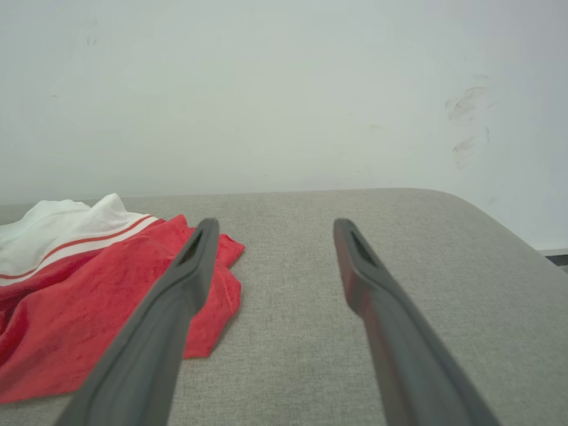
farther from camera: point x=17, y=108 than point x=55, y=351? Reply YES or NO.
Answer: YES.
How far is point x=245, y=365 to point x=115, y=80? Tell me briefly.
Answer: Looks like 574 millimeters.
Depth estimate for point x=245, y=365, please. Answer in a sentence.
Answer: It's roughly 214 millimeters from the lens.
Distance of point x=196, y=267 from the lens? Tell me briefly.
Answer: About 84 millimeters from the camera.
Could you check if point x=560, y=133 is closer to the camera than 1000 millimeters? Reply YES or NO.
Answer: YES.
